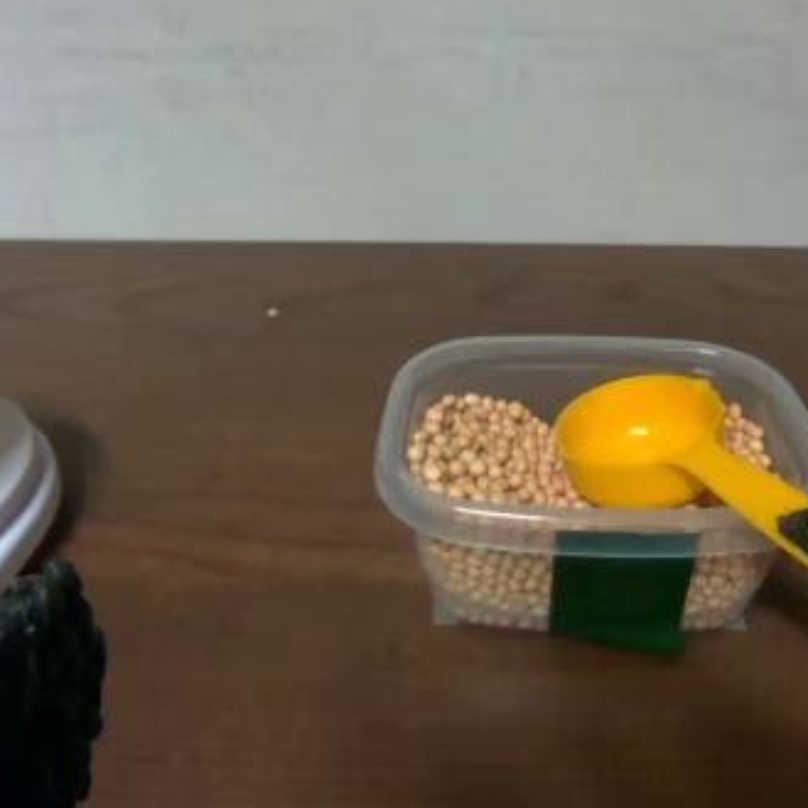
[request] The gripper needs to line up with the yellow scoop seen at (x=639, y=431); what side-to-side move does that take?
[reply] Right by 5.7 centimetres
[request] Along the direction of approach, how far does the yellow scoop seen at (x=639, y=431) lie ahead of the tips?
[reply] 18.6 centimetres
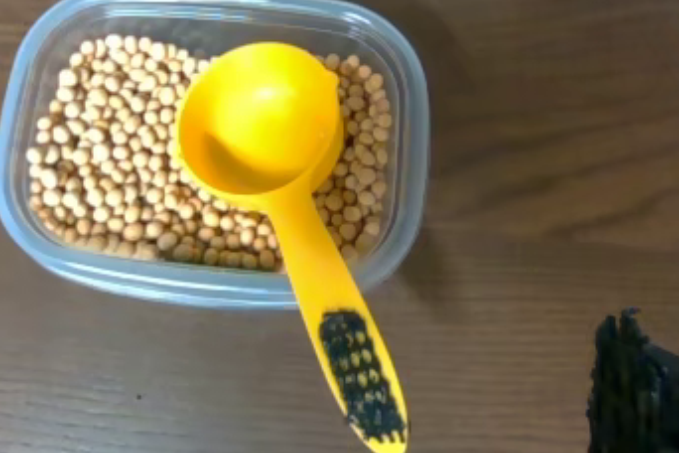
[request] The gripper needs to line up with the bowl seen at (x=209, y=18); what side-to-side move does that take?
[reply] Left by 1.6 centimetres
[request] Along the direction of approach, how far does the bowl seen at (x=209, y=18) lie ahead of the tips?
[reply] 19.1 centimetres
